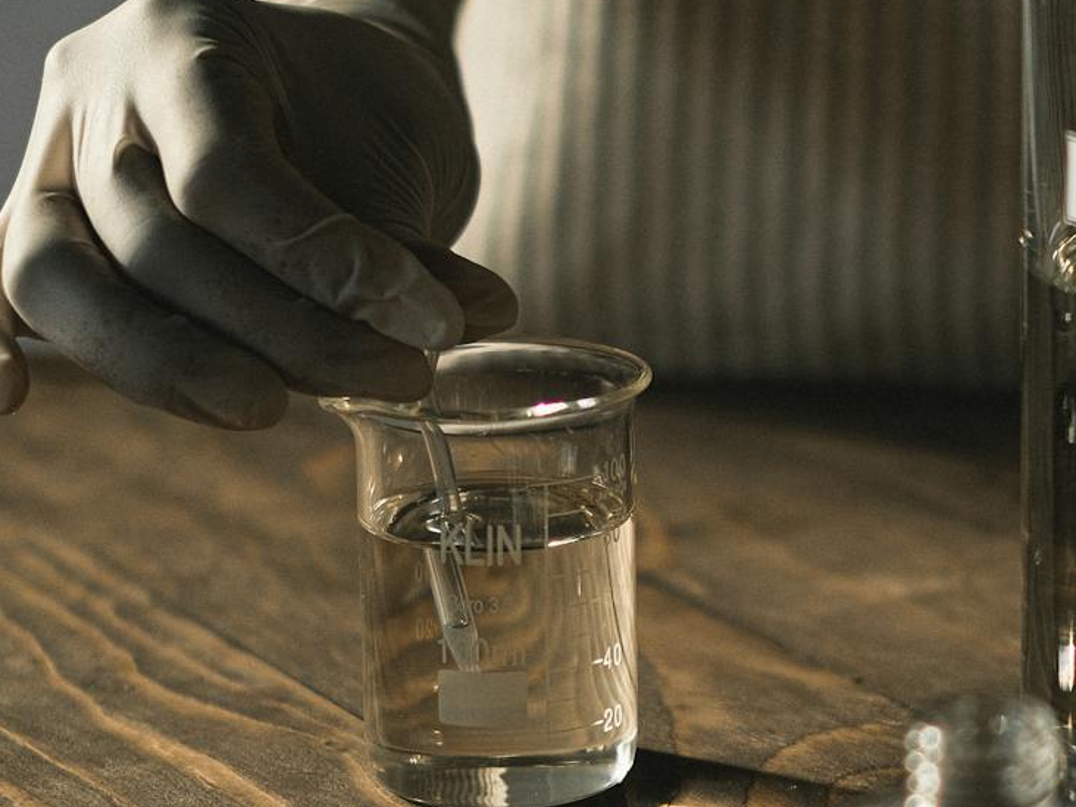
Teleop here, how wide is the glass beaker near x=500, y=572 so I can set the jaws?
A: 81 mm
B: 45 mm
B
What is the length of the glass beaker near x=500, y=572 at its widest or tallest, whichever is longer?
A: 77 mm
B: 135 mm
A
